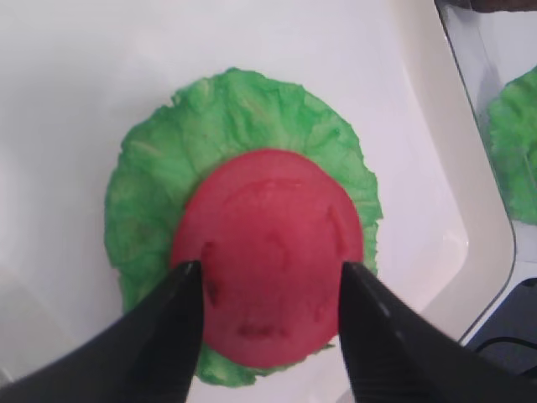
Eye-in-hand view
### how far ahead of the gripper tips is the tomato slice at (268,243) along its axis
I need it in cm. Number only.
1.3

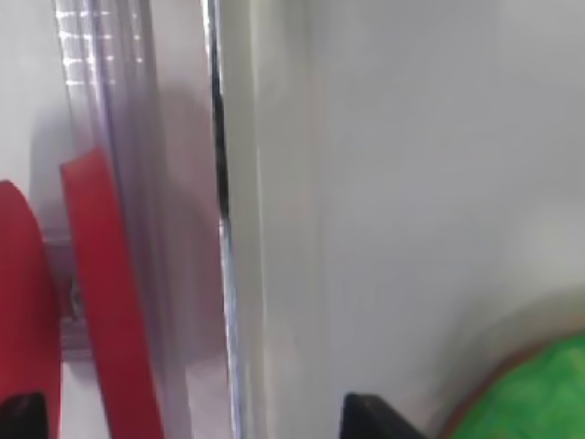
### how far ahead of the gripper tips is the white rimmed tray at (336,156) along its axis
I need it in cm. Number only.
7.5

